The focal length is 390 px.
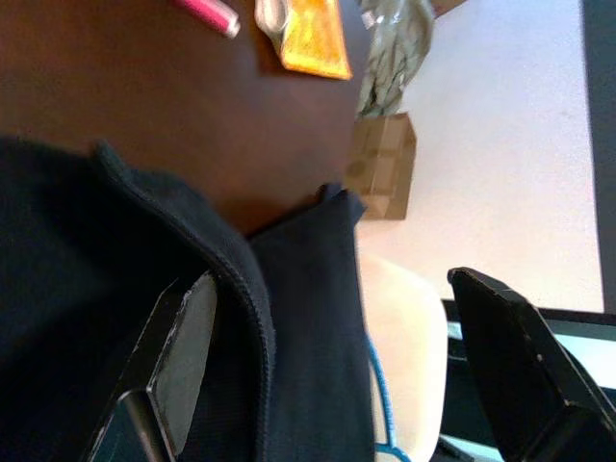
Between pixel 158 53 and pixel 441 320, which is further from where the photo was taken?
pixel 441 320

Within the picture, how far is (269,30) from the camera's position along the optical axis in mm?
297

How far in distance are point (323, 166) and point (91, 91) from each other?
230 millimetres

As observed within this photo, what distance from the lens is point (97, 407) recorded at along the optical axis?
0.204 feet

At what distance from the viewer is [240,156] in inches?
10.59

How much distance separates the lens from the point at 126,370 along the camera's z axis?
68 mm

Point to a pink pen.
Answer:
[209, 12]

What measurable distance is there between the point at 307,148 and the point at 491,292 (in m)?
0.277

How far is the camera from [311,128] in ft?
1.174

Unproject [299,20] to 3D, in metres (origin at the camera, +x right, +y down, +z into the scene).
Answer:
(-0.009, -0.174, 0.326)

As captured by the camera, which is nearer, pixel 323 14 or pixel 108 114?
pixel 108 114

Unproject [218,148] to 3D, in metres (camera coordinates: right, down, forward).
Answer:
(-0.059, -0.051, 0.249)

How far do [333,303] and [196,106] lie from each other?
0.140 metres

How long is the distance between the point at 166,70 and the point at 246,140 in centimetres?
7.6

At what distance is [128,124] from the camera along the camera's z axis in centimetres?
19.1

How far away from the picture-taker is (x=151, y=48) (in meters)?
0.204

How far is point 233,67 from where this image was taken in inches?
10.40

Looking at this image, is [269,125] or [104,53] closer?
[104,53]
